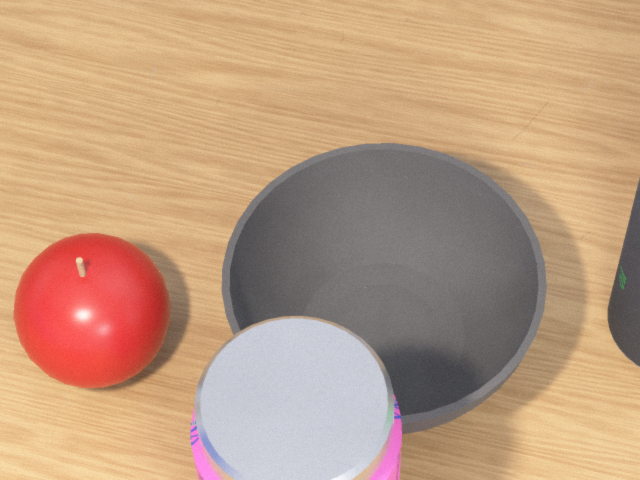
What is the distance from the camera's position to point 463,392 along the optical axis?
669 mm

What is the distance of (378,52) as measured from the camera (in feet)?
2.536

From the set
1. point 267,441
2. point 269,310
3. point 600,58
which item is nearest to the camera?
point 267,441

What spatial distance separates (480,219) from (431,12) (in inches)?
5.24

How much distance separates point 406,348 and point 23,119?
0.198 meters

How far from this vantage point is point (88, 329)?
64.8 cm

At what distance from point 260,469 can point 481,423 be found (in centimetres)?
17.0

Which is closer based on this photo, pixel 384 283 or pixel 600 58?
pixel 384 283

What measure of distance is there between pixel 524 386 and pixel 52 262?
188 millimetres

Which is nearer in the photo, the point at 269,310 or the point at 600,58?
the point at 269,310

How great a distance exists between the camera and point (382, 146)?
687mm

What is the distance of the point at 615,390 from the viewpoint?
2.249ft

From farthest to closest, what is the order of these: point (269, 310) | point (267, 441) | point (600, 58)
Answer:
point (600, 58), point (269, 310), point (267, 441)

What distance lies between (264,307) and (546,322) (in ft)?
0.370

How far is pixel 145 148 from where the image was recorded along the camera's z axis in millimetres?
749

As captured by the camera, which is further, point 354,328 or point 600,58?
point 600,58

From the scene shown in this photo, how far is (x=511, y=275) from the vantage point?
2.233 ft

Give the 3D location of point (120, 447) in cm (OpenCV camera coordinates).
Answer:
(-7.6, 8.0, 67.7)

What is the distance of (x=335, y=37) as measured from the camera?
77.8cm

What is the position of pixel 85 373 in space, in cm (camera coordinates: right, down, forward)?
(-8.7, 5.0, 65.8)

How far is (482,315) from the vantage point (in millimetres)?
691

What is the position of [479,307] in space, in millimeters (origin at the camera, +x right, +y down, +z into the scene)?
(63, 26, 693)

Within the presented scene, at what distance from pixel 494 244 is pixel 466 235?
0.014 metres
